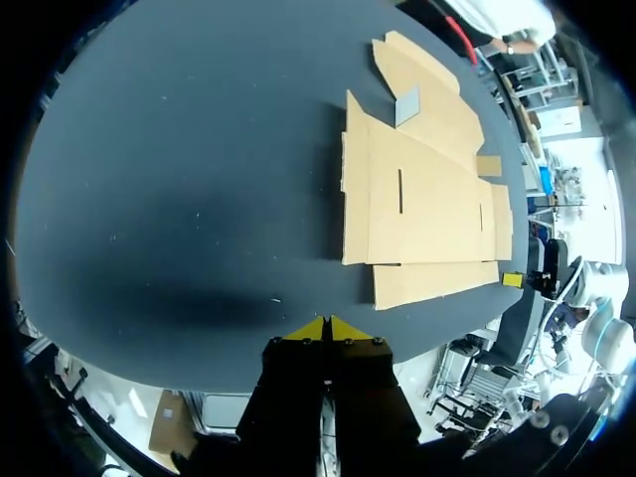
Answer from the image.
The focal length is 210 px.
Q: How far is pixel (186, 179) from me, looking through this camera in mm?
A: 113 mm
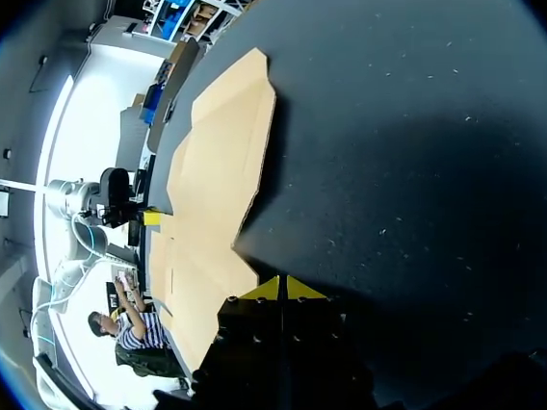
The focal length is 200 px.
Q: How far is the cardboard at (210, 182) from me, looking through this camera in mm?
A: 192 mm
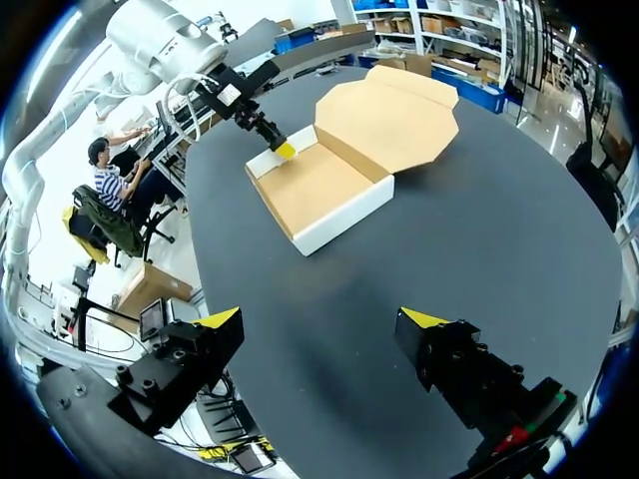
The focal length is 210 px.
Q: How far is pixel (308, 143) from me, looking through this camera in mm?
A: 366 mm
